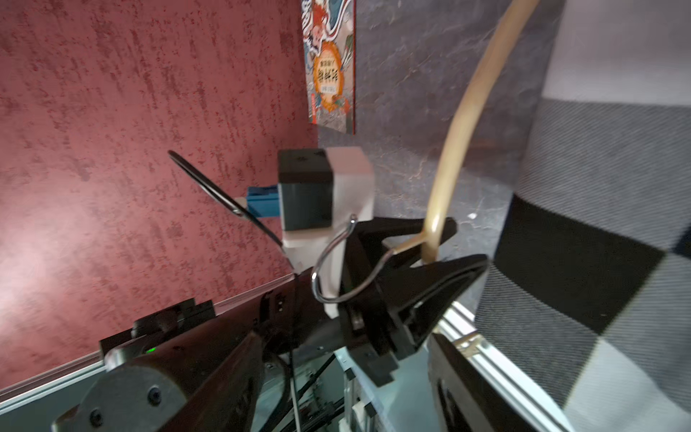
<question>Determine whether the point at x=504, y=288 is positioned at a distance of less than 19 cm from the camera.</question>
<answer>no</answer>
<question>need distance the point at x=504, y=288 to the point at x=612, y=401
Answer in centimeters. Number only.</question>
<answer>9.8</answer>
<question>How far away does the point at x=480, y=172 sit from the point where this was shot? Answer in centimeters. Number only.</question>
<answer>25.3</answer>
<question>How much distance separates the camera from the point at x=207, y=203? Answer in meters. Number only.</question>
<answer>0.575</answer>
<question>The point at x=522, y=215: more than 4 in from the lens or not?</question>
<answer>yes</answer>
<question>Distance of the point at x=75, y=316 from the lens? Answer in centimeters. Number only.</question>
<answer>52.8</answer>
